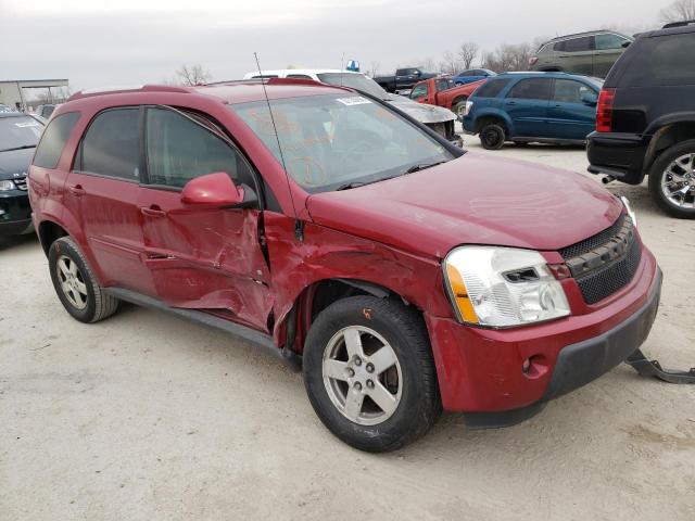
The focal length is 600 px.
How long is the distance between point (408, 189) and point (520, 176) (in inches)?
26.4

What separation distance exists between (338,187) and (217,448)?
1411 millimetres

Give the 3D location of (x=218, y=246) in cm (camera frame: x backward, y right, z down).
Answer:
(-322, -70, -7)

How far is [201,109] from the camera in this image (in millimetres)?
3273

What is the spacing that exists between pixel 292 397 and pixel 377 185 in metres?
1.28

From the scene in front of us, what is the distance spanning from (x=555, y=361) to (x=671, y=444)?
90cm

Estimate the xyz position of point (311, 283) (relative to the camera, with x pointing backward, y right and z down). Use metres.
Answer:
(-2.77, -0.17, 0.11)

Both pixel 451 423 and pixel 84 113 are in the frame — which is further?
pixel 84 113

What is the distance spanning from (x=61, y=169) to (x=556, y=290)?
140 inches

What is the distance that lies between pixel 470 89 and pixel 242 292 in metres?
18.2

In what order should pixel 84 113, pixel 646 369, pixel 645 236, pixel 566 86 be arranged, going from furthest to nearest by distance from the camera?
pixel 566 86 → pixel 645 236 → pixel 84 113 → pixel 646 369

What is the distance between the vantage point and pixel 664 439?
274cm

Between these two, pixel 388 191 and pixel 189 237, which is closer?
pixel 388 191

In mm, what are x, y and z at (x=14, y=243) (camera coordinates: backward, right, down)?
(-7559, -4226, -214)

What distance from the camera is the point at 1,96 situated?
59.5 metres

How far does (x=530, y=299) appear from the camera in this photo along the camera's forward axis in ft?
7.55

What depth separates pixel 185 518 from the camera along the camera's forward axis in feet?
8.08

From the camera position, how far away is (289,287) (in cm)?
288

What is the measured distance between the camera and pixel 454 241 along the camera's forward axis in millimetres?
2332

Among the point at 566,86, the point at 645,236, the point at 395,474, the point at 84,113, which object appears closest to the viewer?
the point at 395,474

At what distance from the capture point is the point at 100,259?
13.6 ft

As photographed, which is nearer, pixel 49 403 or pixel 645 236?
pixel 49 403

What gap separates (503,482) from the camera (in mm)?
2564
